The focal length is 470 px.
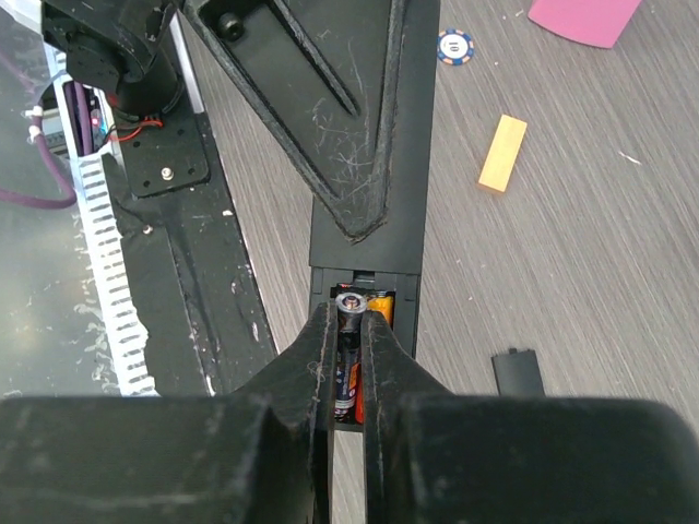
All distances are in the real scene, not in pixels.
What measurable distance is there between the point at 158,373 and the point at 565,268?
363 millimetres

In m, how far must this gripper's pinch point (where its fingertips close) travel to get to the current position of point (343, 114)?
0.063

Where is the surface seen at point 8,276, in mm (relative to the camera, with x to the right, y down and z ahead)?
(-288, 12, 402)

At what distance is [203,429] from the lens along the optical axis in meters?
0.033

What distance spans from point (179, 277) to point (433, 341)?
8.82 inches

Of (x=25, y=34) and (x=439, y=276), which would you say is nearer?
(x=439, y=276)

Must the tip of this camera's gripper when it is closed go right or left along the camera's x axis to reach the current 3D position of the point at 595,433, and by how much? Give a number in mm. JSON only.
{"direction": "right", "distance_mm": 17}

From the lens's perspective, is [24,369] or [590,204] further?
[590,204]

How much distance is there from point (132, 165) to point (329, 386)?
399 millimetres

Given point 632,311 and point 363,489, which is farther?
point 632,311

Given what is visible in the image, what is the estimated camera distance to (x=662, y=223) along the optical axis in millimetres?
435

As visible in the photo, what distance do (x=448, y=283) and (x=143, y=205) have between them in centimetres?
27.7

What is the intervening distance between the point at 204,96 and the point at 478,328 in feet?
1.088

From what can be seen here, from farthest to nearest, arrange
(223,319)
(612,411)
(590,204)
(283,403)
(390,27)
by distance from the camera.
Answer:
(590,204) > (223,319) > (390,27) > (283,403) > (612,411)

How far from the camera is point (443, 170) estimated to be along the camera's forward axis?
440mm

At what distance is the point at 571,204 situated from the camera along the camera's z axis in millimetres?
436

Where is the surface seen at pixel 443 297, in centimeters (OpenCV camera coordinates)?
(8.3, 3.1, 41.2)

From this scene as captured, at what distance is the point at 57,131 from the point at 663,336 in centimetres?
57.8

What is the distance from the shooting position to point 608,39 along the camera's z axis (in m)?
0.466

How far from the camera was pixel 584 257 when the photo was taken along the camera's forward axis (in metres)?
0.425

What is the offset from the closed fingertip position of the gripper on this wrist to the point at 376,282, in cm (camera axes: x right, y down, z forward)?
(0.9, -1.1, 0.6)

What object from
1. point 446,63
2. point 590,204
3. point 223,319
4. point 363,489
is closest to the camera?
point 363,489

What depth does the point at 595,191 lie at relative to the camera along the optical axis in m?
0.440

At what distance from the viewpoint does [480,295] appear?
1.359 ft

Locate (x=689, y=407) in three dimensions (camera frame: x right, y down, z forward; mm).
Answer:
(294, 126, 397)

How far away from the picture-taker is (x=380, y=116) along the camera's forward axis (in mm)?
144

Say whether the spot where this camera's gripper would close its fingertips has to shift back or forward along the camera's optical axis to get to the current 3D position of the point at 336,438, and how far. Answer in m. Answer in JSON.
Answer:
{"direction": "forward", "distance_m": 0.233}
